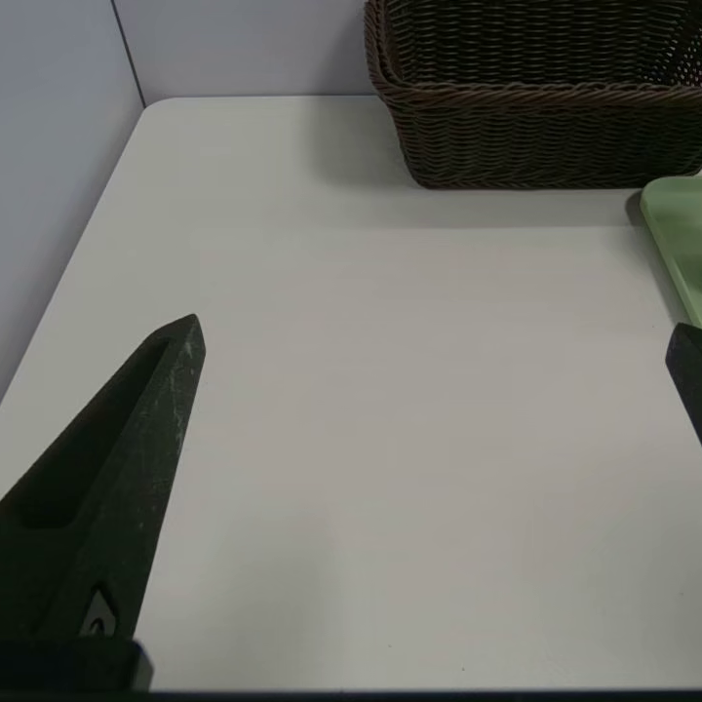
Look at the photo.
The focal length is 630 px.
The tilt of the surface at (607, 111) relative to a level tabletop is 58°.
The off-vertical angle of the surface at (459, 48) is 7°.
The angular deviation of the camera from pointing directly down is 42°.
